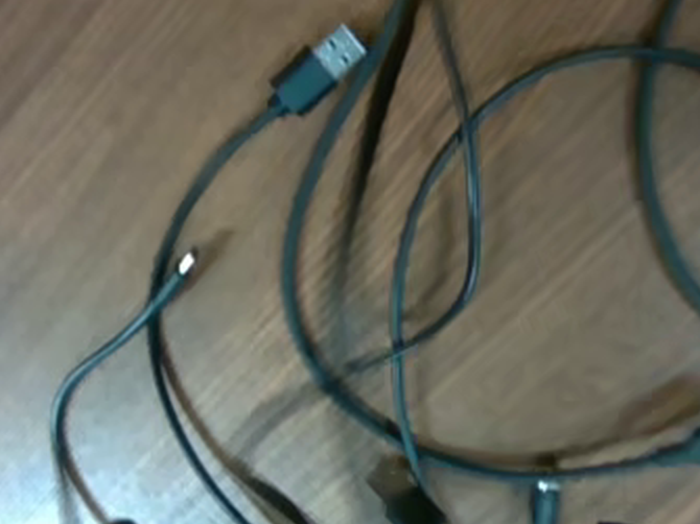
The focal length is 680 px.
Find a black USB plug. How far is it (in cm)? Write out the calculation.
Pixel: (308, 80)
Edge pixels: (280, 107), (352, 34)
Size in the image = sqrt((352 - 280)^2 + (107 - 34)^2) = 103 px
Actual size: about 3.2 cm
Depth = focal length * actual size / size in the image = 680 * 3.2 / 103 = 21.1 cm
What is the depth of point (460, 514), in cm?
22.8
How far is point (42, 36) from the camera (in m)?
0.237
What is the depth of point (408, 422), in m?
0.227
